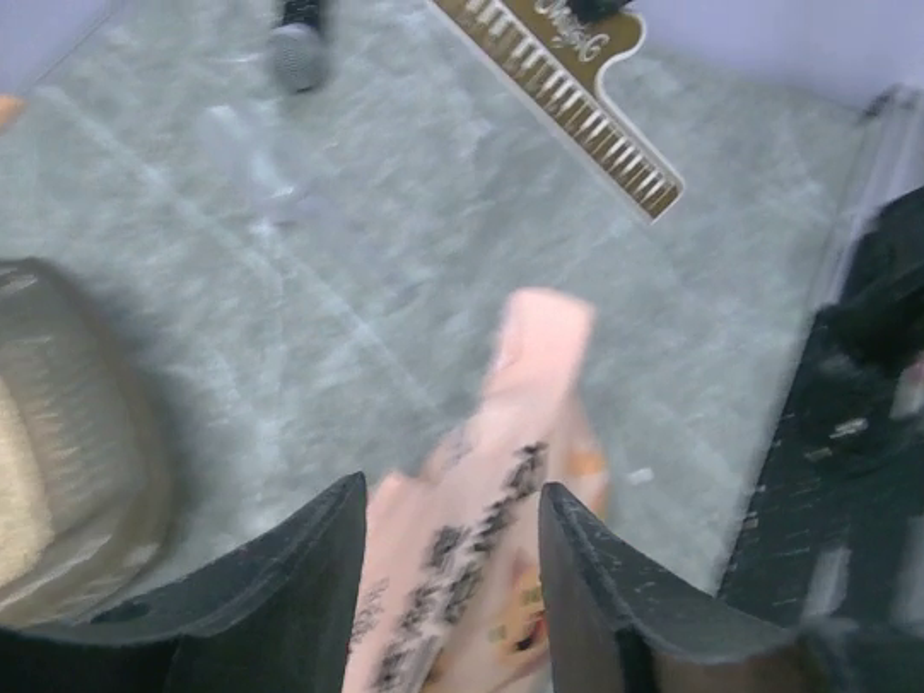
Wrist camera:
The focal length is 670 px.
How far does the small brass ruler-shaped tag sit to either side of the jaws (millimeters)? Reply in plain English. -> Maybe 28 mm right.
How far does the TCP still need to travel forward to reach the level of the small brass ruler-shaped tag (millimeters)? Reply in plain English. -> That'd be 137 mm.
